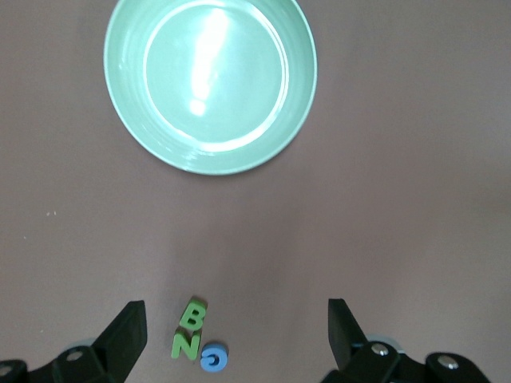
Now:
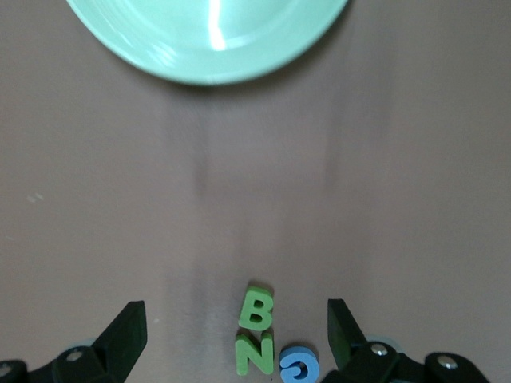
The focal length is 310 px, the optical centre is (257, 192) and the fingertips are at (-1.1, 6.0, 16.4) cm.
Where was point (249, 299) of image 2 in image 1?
[189, 308]
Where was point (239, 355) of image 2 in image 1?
[175, 344]
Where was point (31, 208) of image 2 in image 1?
[46, 220]
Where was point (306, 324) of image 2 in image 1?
[225, 329]
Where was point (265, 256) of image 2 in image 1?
[206, 282]
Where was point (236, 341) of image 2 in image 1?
[175, 335]
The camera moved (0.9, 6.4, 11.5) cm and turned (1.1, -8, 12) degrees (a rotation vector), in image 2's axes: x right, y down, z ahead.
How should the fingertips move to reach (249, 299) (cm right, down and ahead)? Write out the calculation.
Match in image 1: (189, 308)
Lens distortion: small
Without the rotation = (189, 308) rotated by (-1.1, 8, -12) degrees = (258, 320)
Disparity in y = 320 - 299 = 21 px
Pixels from centre = 320 - 192 = 128 px
Depth = (focal length × move down - pixels from centre × move ahead) / disparity = (310 × 6.4 - 128 × 11.5) / 21 = (1984 - 1472) / 21 = 512 / 21 = 24.4 cm
Right of the camera = (x - centre x) × depth / focal length = (249 - 257) × 24.4 / 310 = -0.6 cm
Down from the camera = (y - centre y) × depth / focal length = (299 - 192) × 24.4 / 310 = 8.4 cm
Offset = (right, down, depth) - fingertips = (-0.6, 8.4, 24.4) - (-1.1, 6.0, 16.4) = (0.5, 2.4, 8.0) cm
Would closing now pinch that exact spot? no
